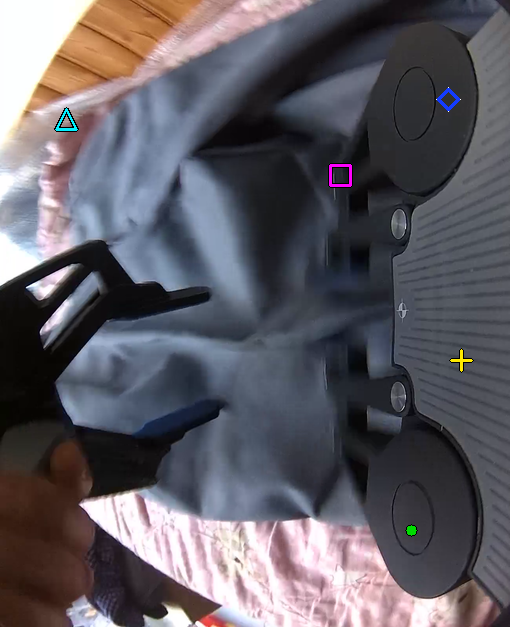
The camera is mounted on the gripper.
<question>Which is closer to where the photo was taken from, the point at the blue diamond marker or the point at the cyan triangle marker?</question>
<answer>point at the blue diamond marker</answer>
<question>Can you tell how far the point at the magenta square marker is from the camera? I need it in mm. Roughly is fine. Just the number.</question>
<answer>78</answer>
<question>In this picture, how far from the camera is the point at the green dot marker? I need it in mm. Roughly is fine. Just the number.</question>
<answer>45</answer>
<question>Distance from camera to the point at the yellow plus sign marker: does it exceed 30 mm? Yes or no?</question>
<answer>yes</answer>
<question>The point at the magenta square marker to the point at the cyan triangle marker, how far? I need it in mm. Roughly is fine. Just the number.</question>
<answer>637</answer>
